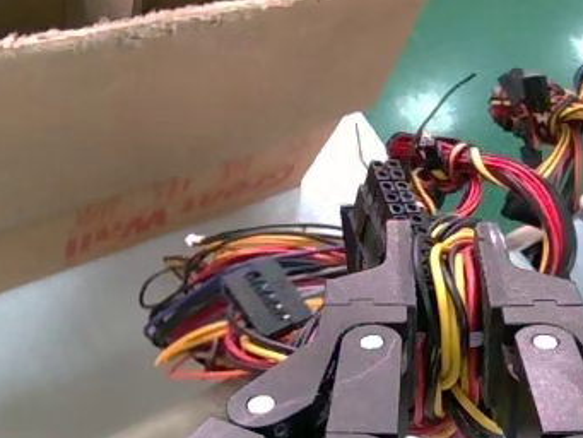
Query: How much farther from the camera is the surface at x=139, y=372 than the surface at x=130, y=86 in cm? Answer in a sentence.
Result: The surface at x=139, y=372 sits 13.7 centimeters further back.
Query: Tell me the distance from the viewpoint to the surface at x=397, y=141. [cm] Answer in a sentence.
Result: It's about 42.9 centimeters away.
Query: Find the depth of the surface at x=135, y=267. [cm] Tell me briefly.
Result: Close to 56.2 centimeters.
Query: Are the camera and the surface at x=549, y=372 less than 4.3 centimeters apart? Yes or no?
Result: no
